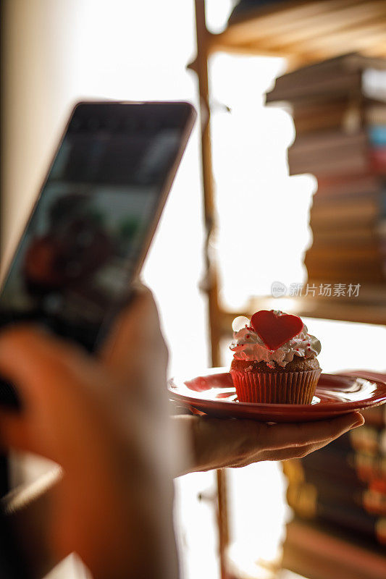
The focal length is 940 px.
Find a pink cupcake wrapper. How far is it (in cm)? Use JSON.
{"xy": [276, 386], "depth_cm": 74.3}
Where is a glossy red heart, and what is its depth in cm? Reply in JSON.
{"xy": [275, 327], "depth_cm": 68.9}
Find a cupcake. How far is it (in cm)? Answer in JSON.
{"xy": [274, 360], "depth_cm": 73.8}
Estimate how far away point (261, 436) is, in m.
0.62
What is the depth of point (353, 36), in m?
0.99
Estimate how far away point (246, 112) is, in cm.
110.2
